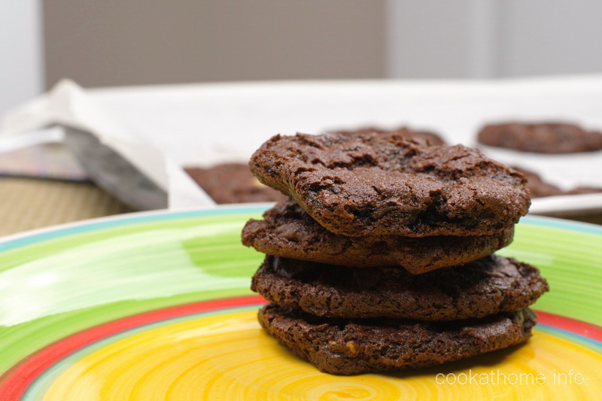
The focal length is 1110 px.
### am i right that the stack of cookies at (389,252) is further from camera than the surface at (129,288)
No.

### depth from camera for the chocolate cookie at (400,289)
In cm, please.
27.6 centimetres.

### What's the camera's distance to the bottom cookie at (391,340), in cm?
27.1 centimetres.

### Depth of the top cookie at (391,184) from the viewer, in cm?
26.3 centimetres.

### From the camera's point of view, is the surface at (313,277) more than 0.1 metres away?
Yes.

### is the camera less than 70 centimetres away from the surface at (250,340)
Yes.

